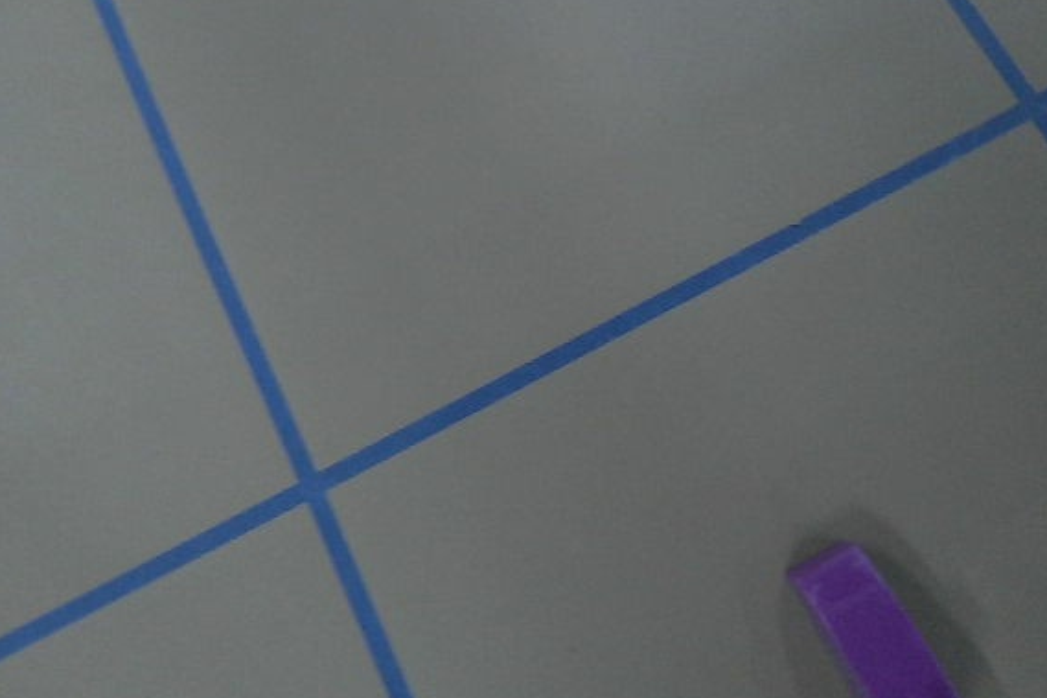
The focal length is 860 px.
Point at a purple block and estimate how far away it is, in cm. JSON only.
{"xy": [893, 673], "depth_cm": 35.0}
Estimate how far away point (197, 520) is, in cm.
41.3
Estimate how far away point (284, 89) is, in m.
0.454
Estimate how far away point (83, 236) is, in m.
0.446
